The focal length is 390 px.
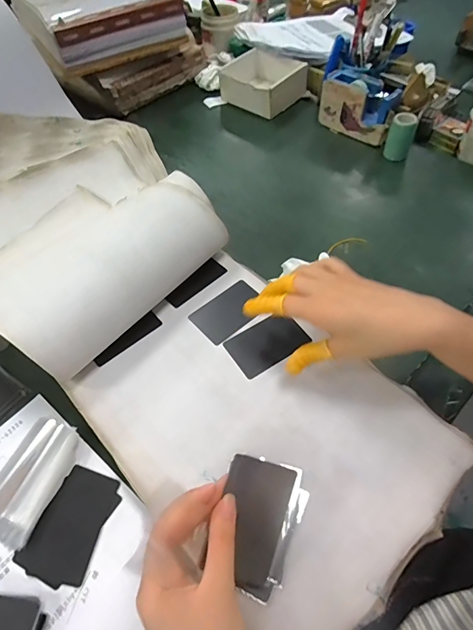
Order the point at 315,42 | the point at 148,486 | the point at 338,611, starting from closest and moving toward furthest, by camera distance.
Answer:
the point at 338,611
the point at 148,486
the point at 315,42

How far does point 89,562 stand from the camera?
1.132 ft

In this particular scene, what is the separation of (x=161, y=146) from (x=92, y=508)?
606 millimetres

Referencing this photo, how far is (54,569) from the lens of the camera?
342 mm

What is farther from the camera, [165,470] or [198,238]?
[198,238]

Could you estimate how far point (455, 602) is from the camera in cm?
33.2

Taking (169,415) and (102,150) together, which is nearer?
(169,415)

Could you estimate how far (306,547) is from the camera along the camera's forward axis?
314mm

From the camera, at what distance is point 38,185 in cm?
57.6

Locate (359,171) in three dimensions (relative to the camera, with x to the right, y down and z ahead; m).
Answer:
(0.203, -0.237, 0.649)

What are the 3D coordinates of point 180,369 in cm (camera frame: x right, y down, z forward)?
(-5.9, 5.8, 41.4)

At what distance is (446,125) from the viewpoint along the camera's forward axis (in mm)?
707

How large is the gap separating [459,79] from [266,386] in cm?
98.0

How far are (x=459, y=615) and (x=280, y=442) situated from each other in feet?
0.650

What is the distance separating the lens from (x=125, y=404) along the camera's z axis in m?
0.393

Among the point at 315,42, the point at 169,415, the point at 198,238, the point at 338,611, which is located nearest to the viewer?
the point at 338,611

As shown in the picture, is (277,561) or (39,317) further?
(39,317)

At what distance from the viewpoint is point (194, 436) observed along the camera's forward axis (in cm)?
37.2

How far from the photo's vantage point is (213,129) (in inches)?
29.22

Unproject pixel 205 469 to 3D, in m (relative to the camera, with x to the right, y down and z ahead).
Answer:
(-0.028, 0.140, 0.352)

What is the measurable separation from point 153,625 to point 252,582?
88 millimetres

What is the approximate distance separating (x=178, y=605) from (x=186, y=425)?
0.158m

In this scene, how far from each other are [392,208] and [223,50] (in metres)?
0.627
